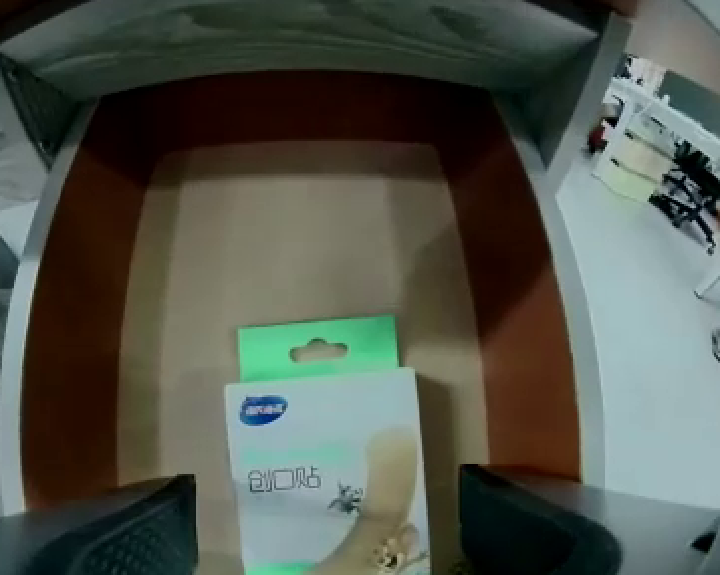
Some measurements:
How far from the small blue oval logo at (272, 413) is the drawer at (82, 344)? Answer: approximately 8.6 cm
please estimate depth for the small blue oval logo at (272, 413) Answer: approximately 9.5 cm
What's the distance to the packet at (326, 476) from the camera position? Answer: approximately 8.9 cm
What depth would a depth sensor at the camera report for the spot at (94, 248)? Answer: approximately 10.4 cm
